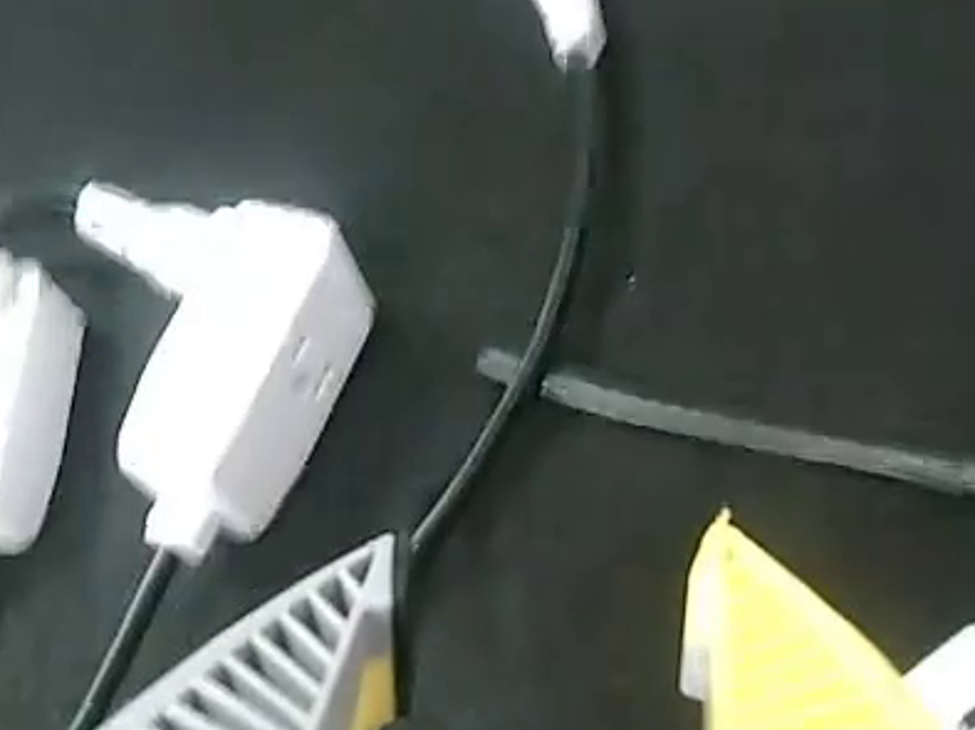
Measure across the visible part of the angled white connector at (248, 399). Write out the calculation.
Real size ≈ 5.7 cm
Opposite edges: (215, 209), (271, 524)
Apparent size = sqrt((271 - 215)^2 + (524 - 209)^2) = 320 px
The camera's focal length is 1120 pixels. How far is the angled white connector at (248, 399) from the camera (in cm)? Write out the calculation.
Depth = focal length * real size / apparent size = 1120 * 5.7 / 320 = 19.9 cm
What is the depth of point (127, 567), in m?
0.202
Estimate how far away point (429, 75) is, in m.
0.243
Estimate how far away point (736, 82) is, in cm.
22.4
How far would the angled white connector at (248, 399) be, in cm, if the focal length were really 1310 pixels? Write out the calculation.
Depth = focal length * real size / apparent size = 1310 * 5.7 / 320 = 23.3 cm
